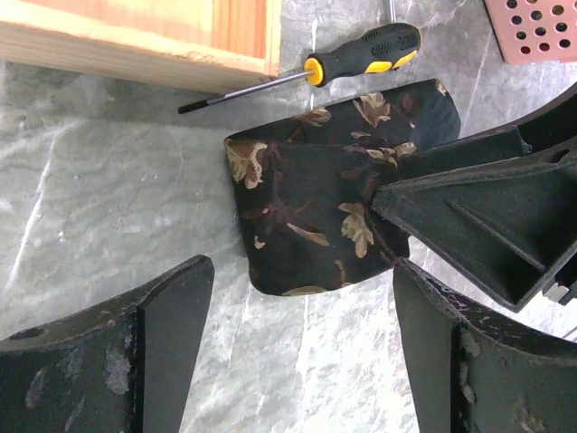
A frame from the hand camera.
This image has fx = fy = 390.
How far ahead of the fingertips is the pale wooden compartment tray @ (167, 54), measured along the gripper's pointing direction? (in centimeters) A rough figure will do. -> approximately 4 centimeters
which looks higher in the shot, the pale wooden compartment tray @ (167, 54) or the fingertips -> the pale wooden compartment tray @ (167, 54)
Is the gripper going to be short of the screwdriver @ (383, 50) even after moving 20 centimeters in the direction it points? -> no
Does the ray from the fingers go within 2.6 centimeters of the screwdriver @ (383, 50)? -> no
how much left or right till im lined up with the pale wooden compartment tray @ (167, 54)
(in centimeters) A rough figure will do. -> left 4 centimeters
